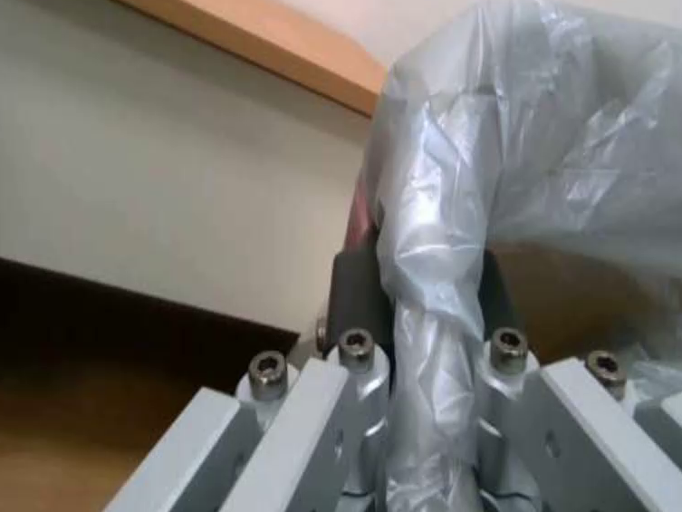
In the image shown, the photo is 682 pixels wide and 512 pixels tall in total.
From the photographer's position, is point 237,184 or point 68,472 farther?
point 68,472

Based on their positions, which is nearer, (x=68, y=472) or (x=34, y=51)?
(x=34, y=51)

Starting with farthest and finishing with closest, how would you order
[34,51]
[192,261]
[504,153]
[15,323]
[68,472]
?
[15,323], [68,472], [192,261], [34,51], [504,153]

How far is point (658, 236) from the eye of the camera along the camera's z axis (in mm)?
148

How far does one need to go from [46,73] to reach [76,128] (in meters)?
0.03

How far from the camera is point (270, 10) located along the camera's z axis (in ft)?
1.41

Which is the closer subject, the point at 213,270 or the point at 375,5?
the point at 213,270

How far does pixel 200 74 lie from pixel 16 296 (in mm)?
468

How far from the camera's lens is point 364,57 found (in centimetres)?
43.7

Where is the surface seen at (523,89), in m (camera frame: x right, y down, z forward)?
(0.055, -0.038, 0.130)

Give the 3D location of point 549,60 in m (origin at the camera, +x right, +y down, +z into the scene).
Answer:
(0.063, -0.045, 0.130)

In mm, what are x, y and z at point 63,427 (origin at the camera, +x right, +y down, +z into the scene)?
(-294, 136, 494)

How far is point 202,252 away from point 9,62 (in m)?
0.13

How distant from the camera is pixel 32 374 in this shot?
1.714 ft

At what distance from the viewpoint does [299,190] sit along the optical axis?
12.28 inches

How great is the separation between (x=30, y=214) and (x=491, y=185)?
0.28m

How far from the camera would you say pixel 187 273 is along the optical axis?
12.49 inches

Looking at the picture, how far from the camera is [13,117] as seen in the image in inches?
10.46

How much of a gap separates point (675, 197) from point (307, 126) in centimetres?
21.0

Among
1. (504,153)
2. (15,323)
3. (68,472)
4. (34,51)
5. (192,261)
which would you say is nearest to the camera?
(504,153)

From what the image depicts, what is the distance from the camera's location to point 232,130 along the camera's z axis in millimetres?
288

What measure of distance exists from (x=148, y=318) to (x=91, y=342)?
76 mm

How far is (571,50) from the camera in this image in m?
0.13
